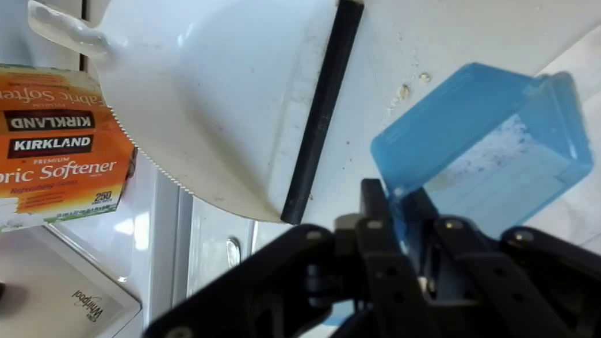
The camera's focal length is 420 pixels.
Distance of the softener box located at 49,149 from the lens? (in centimeters)
42.9 centimetres
Distance of the dustpan located at 229,68 from the lens? (in centimeters)
39.4 centimetres
Distance of the spot at pixel 72,60 from the lens? (in centimeters)
56.0 centimetres
Distance of the spot at pixel 278,257 from the lens? (in centimeters)
11.0 centimetres
Distance of the spot at pixel 49,4 from the lens? (in centimeters)
57.1 centimetres
Distance of the spot at pixel 119,222 from the lens? (in centimeters)
56.7 centimetres
Which of the spot at pixel 598,89 or the spot at pixel 328,106 is the shorter distance from the camera?
The spot at pixel 598,89
